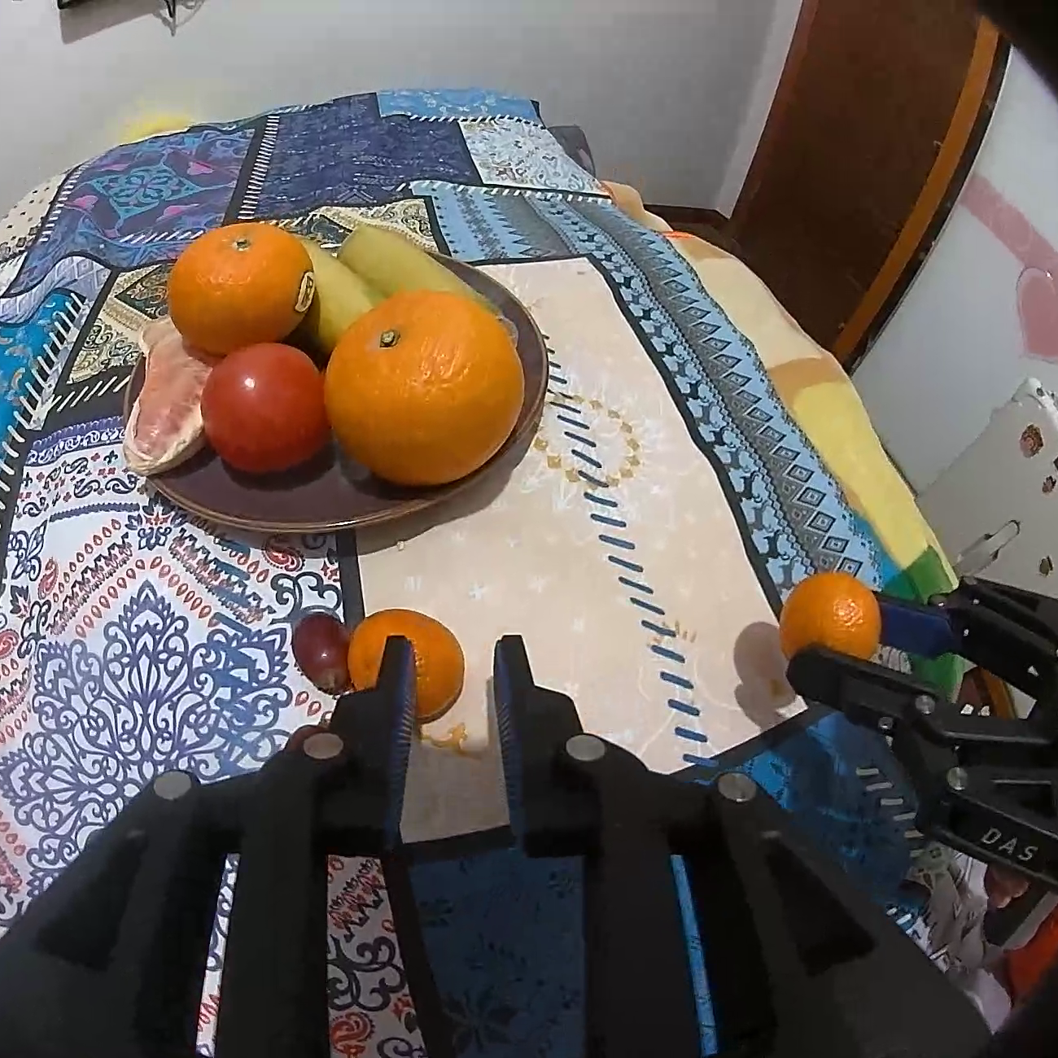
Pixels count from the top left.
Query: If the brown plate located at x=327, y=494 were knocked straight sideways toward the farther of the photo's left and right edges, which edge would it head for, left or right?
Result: Right
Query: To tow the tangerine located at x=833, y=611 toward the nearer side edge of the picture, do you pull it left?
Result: No
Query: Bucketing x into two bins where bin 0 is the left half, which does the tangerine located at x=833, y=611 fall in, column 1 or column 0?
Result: Column 1
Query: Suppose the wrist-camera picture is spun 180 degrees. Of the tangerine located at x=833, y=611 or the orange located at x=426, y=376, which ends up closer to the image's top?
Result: The tangerine
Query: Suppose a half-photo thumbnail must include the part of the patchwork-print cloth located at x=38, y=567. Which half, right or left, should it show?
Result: Left
